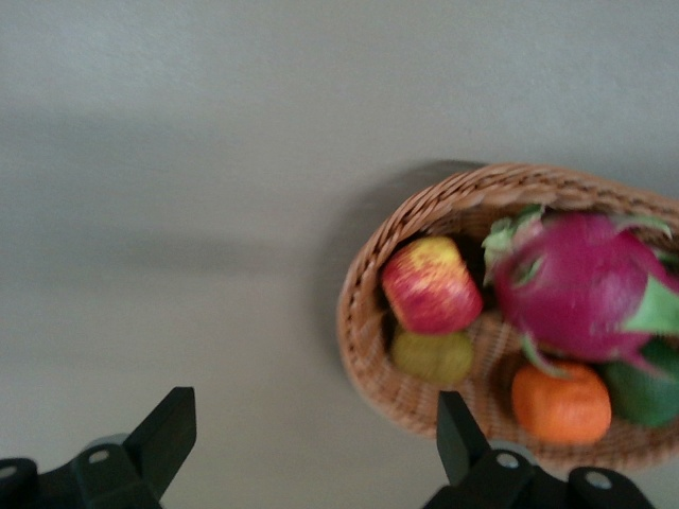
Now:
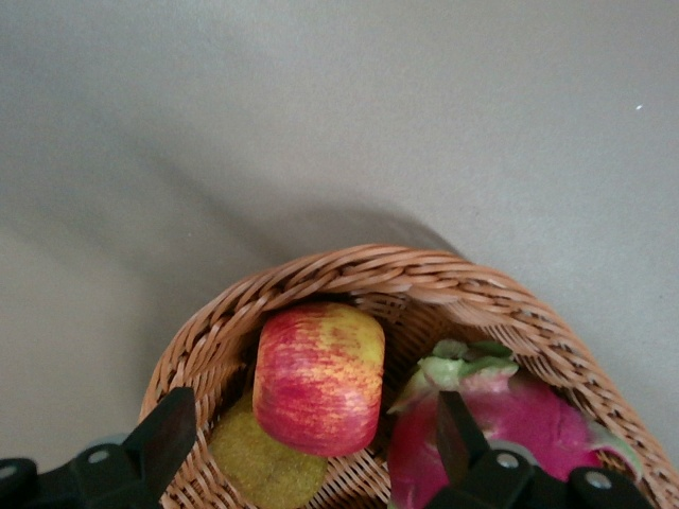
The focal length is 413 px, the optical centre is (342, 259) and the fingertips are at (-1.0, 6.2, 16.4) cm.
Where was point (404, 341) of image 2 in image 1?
[474, 238]
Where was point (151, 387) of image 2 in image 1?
[343, 347]
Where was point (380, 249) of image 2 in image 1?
[418, 195]
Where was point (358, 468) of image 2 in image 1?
[496, 338]
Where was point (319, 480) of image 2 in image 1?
[470, 350]
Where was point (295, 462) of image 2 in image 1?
[448, 345]
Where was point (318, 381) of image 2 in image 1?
[426, 287]
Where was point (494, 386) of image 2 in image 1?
[534, 231]
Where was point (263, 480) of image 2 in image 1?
[435, 366]
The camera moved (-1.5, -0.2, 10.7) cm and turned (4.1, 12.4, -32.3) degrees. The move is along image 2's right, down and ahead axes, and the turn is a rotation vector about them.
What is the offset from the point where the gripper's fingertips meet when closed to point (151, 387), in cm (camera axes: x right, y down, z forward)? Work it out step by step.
Match in image 1: (343, 347)
Lens distortion: small
Corrected for the turn = (343, 347) rotated by (-4.1, -12.4, 32.3) degrees = (197, 341)
Shift in x = 197 - 151 = 46 px
Pixels from centre = 197 - 342 = -145 px
Depth = (focal length * move right - pixels from centre * move ahead) / shift = (413 * (-1.5) - (-145) * 10.7) / 46 = (-619.5 - (-1551.5)) / 46 = 932 / 46 = 20.3 cm
Right of the camera ~ -9.5 cm
Down from the camera ~ 6.4 cm
From the fingertips = (right, down, depth) - fingertips = (-9.5, 6.4, 20.3) - (-1.0, 6.2, 16.4) = (-8.5, 0.2, 3.9) cm
Between the fingers? no
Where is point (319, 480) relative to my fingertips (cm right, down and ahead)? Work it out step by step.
Match in image 1: (470, 350)
Lens distortion: small
Corrected for the turn = (470, 350) rotated by (-4.1, -12.4, 32.3) degrees = (308, 407)
Shift in y = 407 - 480 = -73 px
Pixels from centre = 407 - 259 = 148 px
Depth = (focal length * move down - pixels from centre * move ahead) / shift = (413 * (-0.2) - 148 * 10.7) / (-73) = (-82.6 - 1583.6) / (-73) = -1666.2 / (-73) = 22.8 cm
Right of the camera ~ -1.3 cm
Down from the camera ~ 12.4 cm
From the fingertips = (right, down, depth) - fingertips = (-1.3, 12.4, 22.8) - (-1.0, 6.2, 16.4) = (-0.3, 6.2, 6.4) cm
Between the fingers? no
